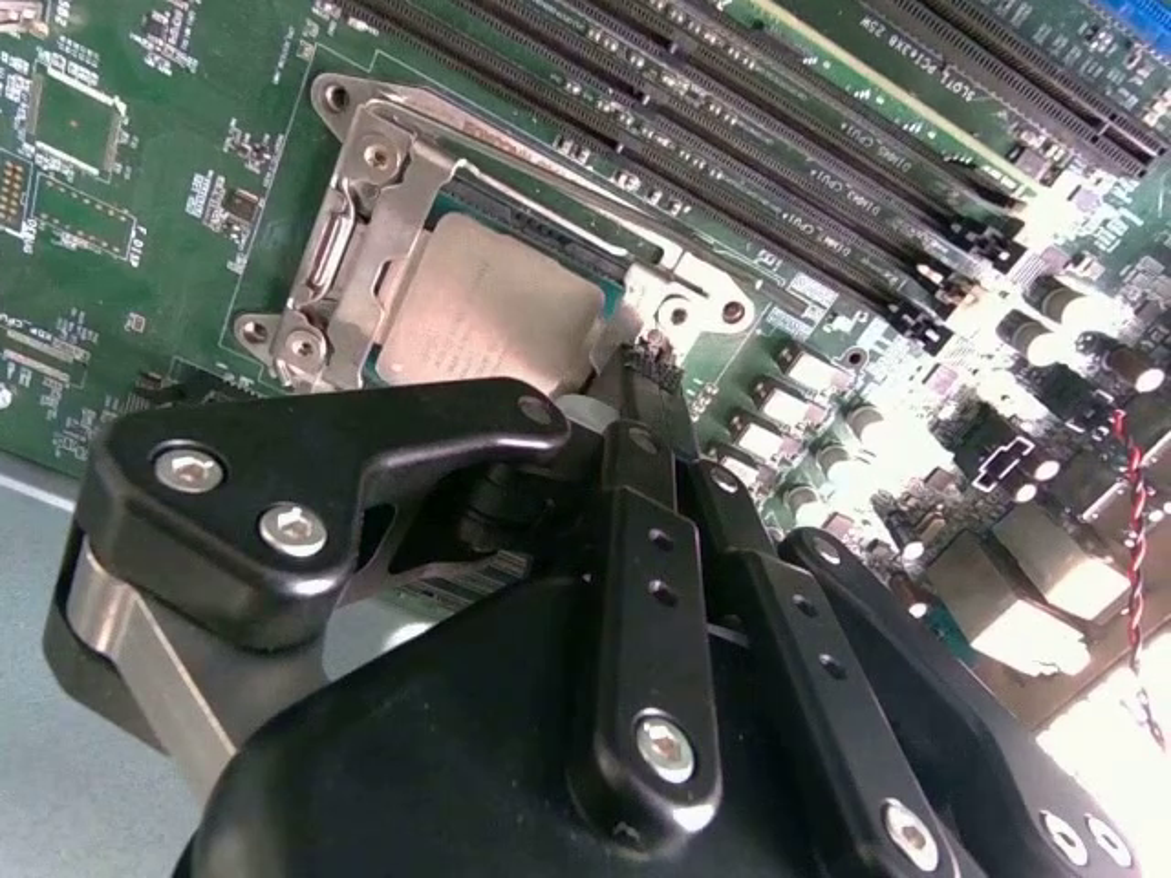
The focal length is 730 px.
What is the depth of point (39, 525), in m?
0.17
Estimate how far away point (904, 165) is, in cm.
14.7
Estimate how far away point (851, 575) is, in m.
0.12
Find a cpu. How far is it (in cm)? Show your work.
Position in the image: (478, 313)
Edges: (407, 290), (591, 368)
Apparent size = √((591 − 407)² + (368 − 290)²) = 200 px
Real size ≈ 4.3 cm
Distance = focal length × real size ÷ apparent size = 730 × 4.3 ÷ 200 = 15.7 cm
